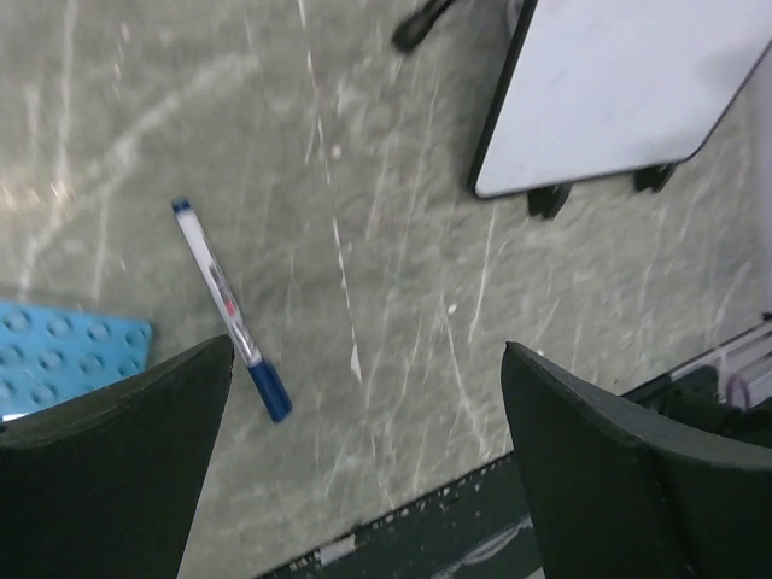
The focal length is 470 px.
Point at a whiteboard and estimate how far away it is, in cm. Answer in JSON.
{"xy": [620, 85], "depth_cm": 33.1}
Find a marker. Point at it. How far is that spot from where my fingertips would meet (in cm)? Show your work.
Where the fingertips would meet: pixel (365, 348), depth: about 14.9 cm
Marker: pixel (263, 374), depth: about 28.0 cm
Ahead = object depth - fingertip depth = 28.0 - 14.9 = 13.1 cm
Right of the fingertips: about -6.6 cm
Down from the fingertips: about 3.1 cm
Total distance = sqrt(ahead^2 + right^2 + down^2) = sqrt(13.1^2 + (-6.6)^2 + 3.1^2) = 15.0 cm
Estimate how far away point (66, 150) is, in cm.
23.1
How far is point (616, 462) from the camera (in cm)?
7.4
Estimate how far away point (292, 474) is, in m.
0.30
